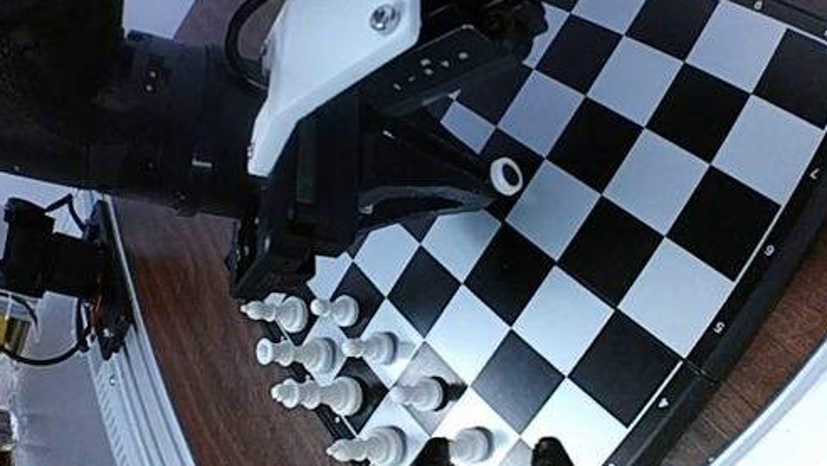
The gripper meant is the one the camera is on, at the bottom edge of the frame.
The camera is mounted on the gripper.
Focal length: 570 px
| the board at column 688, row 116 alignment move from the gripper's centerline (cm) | right: 8, up: 2 |
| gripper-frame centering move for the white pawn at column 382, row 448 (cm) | left: 5, down: 12 |
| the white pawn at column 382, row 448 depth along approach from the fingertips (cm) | 9 |
